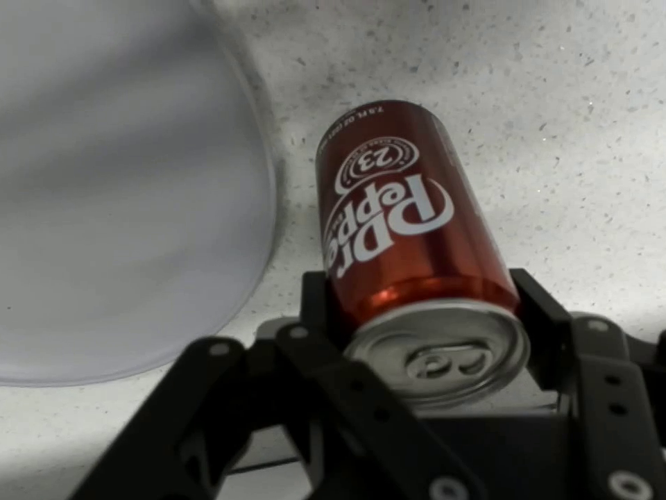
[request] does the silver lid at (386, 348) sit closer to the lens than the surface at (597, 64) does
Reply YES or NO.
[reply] YES
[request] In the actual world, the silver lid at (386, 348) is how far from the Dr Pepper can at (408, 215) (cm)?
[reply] I'd say 4 cm.
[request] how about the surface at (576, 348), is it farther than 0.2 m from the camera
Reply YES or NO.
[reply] NO
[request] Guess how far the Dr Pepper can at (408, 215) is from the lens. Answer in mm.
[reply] Estimated at 145 mm.
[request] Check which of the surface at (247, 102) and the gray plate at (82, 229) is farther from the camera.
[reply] Probably the gray plate at (82, 229).
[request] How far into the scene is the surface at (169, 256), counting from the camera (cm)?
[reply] Estimated at 25 cm.
